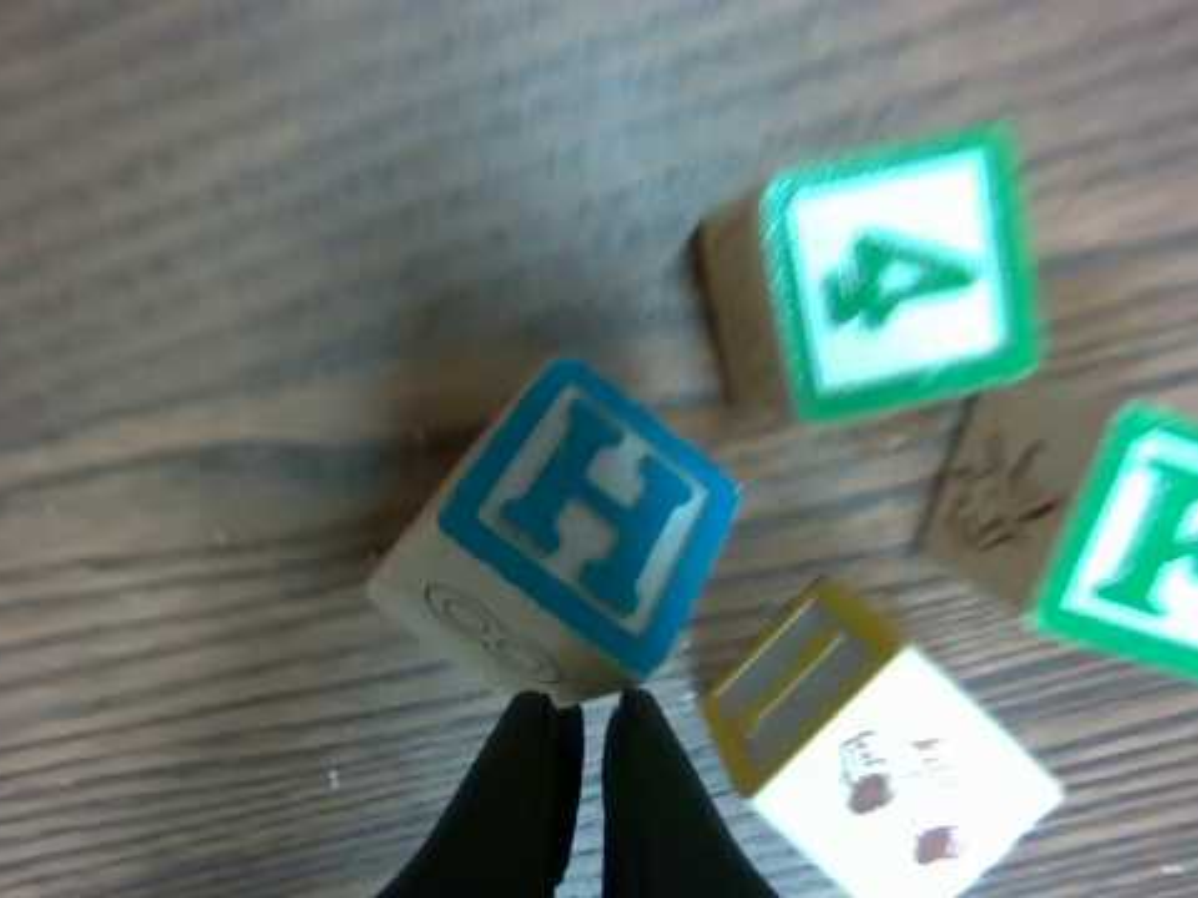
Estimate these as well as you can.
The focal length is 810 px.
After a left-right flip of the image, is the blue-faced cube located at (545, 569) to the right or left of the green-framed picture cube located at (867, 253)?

Right

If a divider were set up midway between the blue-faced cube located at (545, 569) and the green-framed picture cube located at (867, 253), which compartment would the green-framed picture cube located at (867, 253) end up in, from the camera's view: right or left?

Right

